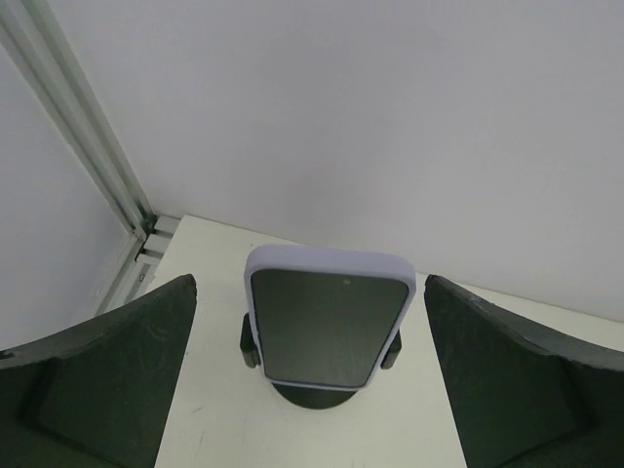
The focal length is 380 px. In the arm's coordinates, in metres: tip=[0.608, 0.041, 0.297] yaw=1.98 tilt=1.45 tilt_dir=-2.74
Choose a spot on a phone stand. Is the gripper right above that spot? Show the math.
Phone stand: at (314, 395)
Going straight down, the gripper lands at: (297, 360)
Gap right in the picture ≈ 0.022 m
Gap up in the picture ≈ 0.007 m (as if seen from straight overhead; perspective puts the point's pixel below the landing spot)
Picture right, in the arm's axes = (cos(yaw), sin(yaw)) = (cos(1.98), sin(1.98)) = (-0.398, 0.917)
Picture up, in the arm's axes = (-sin(yaw), cos(yaw)) = (-0.917, -0.398)
Move = gap right × picture right + gap up × picture up = 0.022 × (-0.398, 0.917) + 0.007 × (-0.917, -0.398) = (-0.015, 0.017) m
Target = tip + move = (0.608, 0.041) + (-0.015, 0.017) = (0.593, 0.058) m
Distance to move = √((-0.015)² + 0.017²) = 0.023 m
Lined up (within 0.02 m)? 0.023 ≥ 0.02, so no
